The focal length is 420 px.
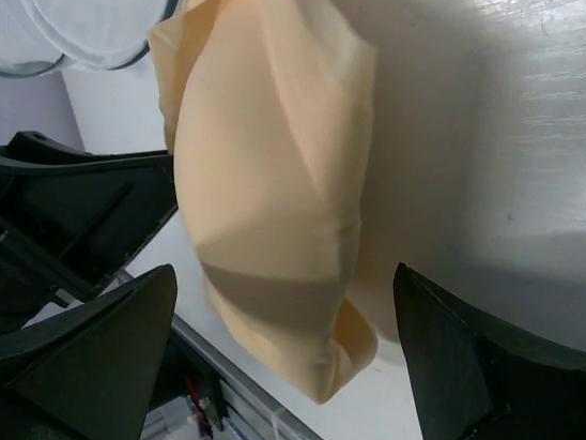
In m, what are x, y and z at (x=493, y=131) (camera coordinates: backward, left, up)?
(-0.113, -0.054, 0.024)

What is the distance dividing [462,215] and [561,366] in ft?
0.236

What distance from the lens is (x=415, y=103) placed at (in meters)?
0.131

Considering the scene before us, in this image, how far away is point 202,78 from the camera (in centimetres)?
14.2

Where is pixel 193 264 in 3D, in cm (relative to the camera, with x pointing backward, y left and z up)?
(-36.6, 8.7, -3.9)

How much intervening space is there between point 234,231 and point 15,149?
0.184 metres

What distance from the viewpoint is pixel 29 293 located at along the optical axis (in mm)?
215

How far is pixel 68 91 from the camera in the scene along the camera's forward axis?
59.5 cm

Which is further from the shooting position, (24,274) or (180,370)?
(180,370)

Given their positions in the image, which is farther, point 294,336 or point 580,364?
point 294,336

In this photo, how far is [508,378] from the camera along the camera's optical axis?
6.7 centimetres

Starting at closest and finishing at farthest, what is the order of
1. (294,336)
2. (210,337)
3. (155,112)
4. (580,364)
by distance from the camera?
1. (580,364)
2. (294,336)
3. (155,112)
4. (210,337)

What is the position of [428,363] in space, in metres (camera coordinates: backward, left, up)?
(-0.109, -0.036, -0.038)

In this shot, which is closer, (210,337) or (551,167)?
(551,167)

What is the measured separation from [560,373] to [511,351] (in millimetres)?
19

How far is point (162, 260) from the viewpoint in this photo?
1.468ft

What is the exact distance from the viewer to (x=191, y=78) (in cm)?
14.9

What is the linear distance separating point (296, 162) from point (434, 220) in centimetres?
5.2

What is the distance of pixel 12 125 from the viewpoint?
0.611 m

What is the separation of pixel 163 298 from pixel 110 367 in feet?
0.122

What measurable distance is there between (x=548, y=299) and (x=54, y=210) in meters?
0.205

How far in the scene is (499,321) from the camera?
94 millimetres

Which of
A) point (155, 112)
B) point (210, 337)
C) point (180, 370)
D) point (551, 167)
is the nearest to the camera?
point (551, 167)
